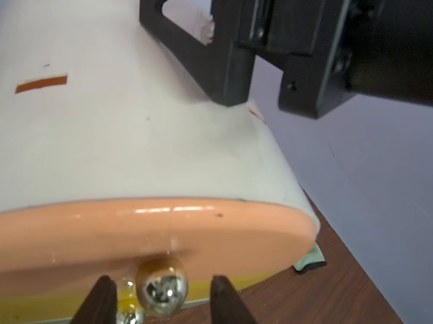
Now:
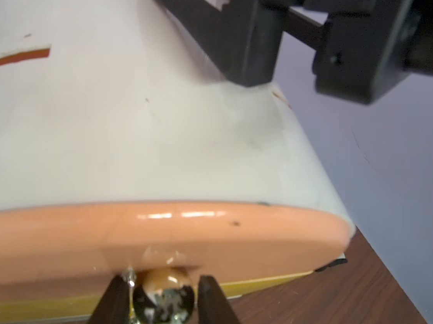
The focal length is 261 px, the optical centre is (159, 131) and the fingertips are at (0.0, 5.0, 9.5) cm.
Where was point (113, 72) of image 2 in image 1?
[116, 89]
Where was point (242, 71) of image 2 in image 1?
[223, 95]
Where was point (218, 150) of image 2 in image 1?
[204, 156]
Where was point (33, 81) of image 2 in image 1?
[50, 102]
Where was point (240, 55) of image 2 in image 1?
[221, 82]
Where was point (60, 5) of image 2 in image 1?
[70, 34]
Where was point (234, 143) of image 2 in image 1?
[217, 151]
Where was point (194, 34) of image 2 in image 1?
[183, 62]
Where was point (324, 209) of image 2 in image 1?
[290, 205]
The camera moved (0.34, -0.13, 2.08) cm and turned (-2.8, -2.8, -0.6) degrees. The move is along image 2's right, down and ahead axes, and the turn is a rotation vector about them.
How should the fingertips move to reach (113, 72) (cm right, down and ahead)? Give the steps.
In image 1: (116, 89)
Lens distortion: small
With the camera's turn undone = (116, 89) rotated by (2.8, 2.8, 0.6) degrees = (129, 76)
Shift in x = 129 - 113 = 16 px
Pixels from centre = 129 - 159 = -30 px
Depth = (focal length * move right - pixels from centre * move ahead) / shift = (261 * 0.34 - (-30) * 2.08) / 16 = (88.74 - (-62.4)) / 16 = 151.14 / 16 = 9.4 cm
Right of the camera = (x - centre x) * depth / focal length = (113 - 159) * 9.4 / 261 = -1.7 cm
Down from the camera = (y - centre y) * depth / focal length = (72 - 131) * 9.4 / 261 = -2.1 cm
Offset = (right, down, depth) - fingertips = (-1.7, -2.1, 9.4) - (0.0, 5.0, 9.5) = (-1.7, -7.1, -0.1) cm
Between the fingers? no
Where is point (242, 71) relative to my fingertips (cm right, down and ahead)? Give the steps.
In image 1: (223, 95)
Lens distortion: small, but non-square pixels can throw off triangulation
Depth by eye: about 7.9 cm
Right of the camera = (x - centre x) * depth / focal length = (242 - 159) * 7.9 / 261 = 2.5 cm
Down from the camera = (y - centre y) * depth / focal length = (71 - 131) * 7.9 / 261 = -1.8 cm
Offset = (right, down, depth) - fingertips = (2.5, -1.8, 7.9) - (0.0, 5.0, 9.5) = (2.5, -6.8, -1.6) cm
Between the fingers? no
